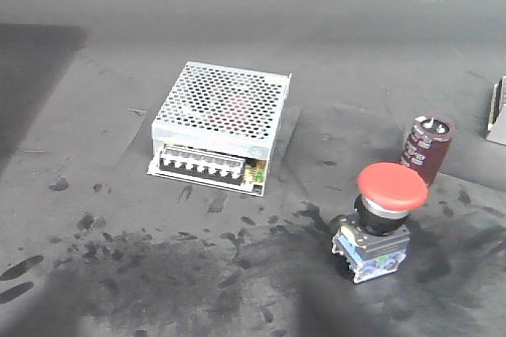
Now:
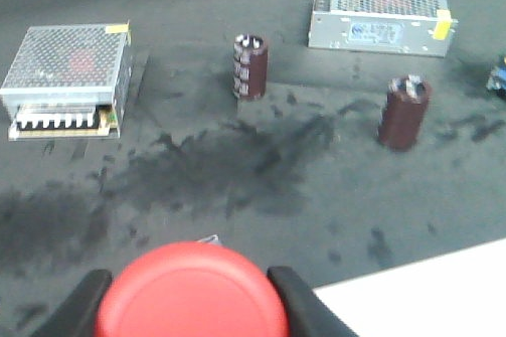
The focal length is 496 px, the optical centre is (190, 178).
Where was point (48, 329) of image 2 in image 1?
on the gripper
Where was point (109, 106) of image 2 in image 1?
[257, 161]
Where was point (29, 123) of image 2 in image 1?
[172, 162]
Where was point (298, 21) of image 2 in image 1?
[473, 107]
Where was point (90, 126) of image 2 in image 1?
[234, 179]
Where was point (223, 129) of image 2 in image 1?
hidden
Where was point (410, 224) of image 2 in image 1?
out of view
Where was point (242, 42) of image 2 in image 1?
[424, 124]
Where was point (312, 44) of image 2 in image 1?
[491, 138]
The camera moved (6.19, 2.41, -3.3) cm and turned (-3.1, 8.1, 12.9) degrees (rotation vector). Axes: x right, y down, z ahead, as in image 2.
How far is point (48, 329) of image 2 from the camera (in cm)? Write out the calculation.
Same point in image 1: it moves with the camera, so can't triangulate
Depth by eye ≈ 8.8 cm
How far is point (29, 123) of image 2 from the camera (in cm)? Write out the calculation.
Same point in image 1: (172, 162)
Lens distortion: small
Without the rotation = (172, 162) rotated by (3.1, -8.1, -12.9) degrees = (95, 147)
Shift in x = 95 - 29 = 66 px
Pixels from centre = 95 - 190 = -95 px
Depth = (focal length * move right - pixels from centre * move ahead) / shift = (496 * 6.19 - (-95) * (-3.3)) / 66 = (3070.24 - 313.5) / 66 = 2756.74 / 66 = 41.8 cm
